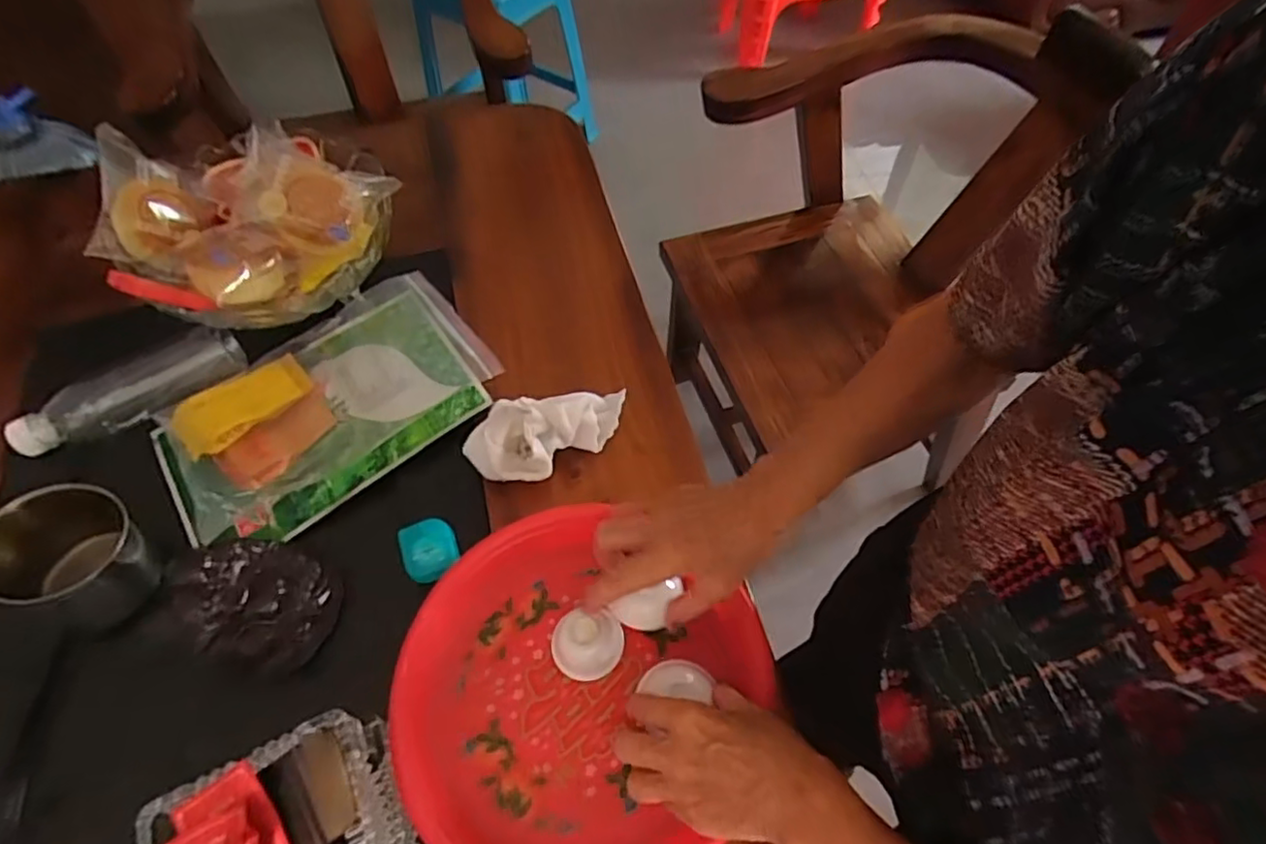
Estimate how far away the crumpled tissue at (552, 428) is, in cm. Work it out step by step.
Endpoints: (462, 447), (615, 432)
Actual span ~ 13.1 cm
Span in the image = sqrt((615 - 462)**2 + (447 - 432)**2) = 154 px
Focal length ~ 640 px
Depth = focal length * actual span / span in the image = 640 * 13.1 / 154 = 54.4 cm
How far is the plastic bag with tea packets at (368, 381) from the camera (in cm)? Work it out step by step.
Endpoints: (176, 508), (470, 329)
Actual span ~ 30.7 cm
Span in the image = sqrt((470 - 176)**2 + (508 - 329)**2) = 344 px
Depth = focal length * actual span / span in the image = 640 * 30.7 / 344 = 57.1 cm
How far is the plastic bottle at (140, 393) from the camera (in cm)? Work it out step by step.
Endpoints: (9, 447), (238, 344)
Actual span ~ 22.5 cm
Span in the image = sqrt((238 - 9)**2 + (447 - 344)**2) = 251 px
Depth = focal length * actual span / span in the image = 640 * 22.5 / 251 = 57.4 cm
